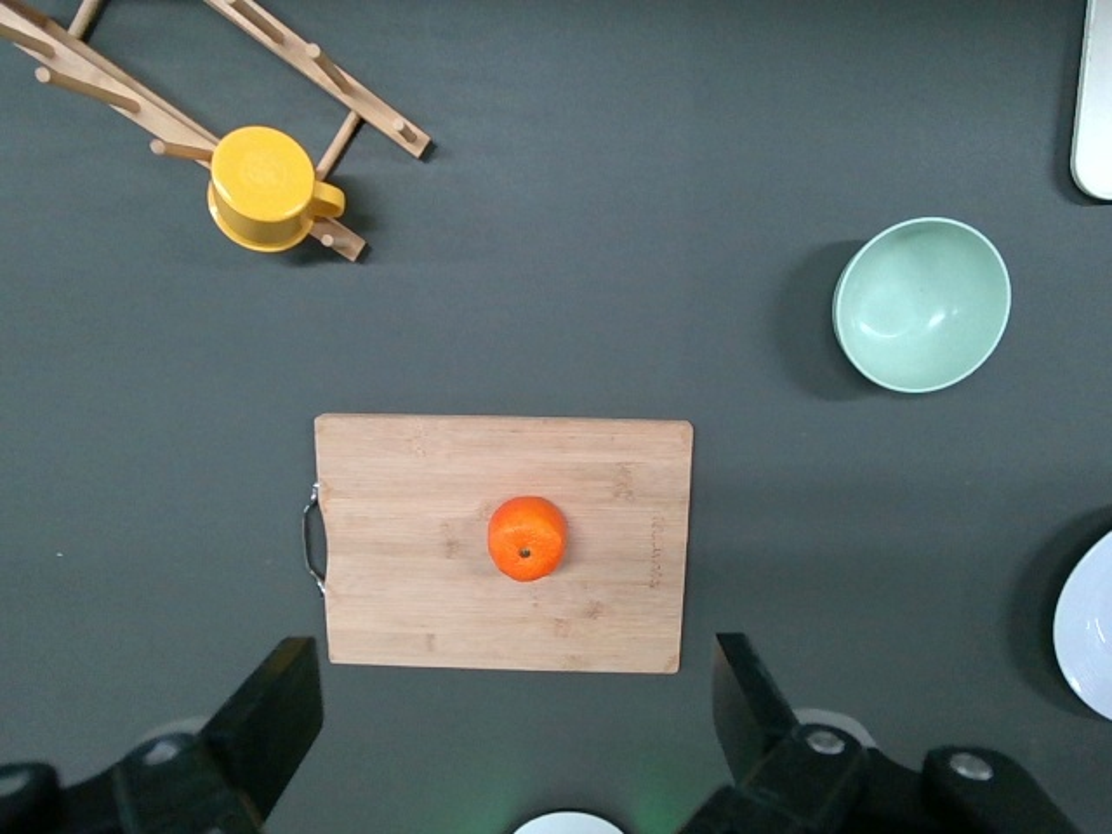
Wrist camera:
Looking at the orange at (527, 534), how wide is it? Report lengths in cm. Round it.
About 6 centimeters.

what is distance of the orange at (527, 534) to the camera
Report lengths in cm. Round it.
About 55 centimeters from the camera.

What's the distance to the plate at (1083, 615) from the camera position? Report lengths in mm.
597 millimeters or so.

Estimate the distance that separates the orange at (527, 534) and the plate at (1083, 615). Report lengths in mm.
Straight line: 504 millimeters.

